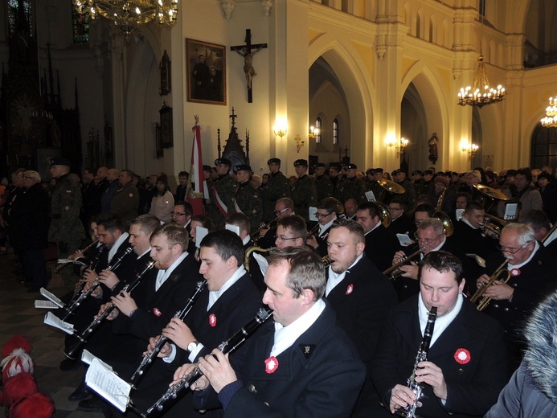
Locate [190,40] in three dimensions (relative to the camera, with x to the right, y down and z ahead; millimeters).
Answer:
(-2247, -4279, 12234)

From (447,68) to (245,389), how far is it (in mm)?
21634

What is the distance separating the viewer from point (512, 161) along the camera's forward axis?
1011 inches

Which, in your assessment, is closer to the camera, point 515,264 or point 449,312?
point 449,312

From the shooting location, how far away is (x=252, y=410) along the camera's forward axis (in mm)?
2010

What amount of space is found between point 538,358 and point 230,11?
43.6ft

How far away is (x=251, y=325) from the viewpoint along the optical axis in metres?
2.28

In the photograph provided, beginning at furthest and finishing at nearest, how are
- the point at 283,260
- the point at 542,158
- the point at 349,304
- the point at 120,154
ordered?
1. the point at 542,158
2. the point at 120,154
3. the point at 349,304
4. the point at 283,260

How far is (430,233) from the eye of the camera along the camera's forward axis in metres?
4.48

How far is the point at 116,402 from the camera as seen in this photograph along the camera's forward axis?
250 centimetres

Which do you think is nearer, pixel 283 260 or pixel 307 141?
pixel 283 260

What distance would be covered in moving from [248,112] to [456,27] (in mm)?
12758

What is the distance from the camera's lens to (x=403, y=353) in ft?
9.05

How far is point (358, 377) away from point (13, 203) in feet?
23.6

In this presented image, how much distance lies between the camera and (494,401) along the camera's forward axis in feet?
8.01

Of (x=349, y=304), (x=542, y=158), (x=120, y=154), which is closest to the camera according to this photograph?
(x=349, y=304)

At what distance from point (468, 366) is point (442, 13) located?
21091 mm

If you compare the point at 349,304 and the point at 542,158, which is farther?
the point at 542,158

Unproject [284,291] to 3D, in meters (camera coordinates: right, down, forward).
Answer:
(0.03, 0.38, 2.21)

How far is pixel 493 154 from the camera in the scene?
25438mm

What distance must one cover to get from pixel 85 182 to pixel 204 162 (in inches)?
120

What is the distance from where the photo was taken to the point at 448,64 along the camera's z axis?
69.4 feet

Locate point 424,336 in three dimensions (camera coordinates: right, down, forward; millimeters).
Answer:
(761, 663, 2504)
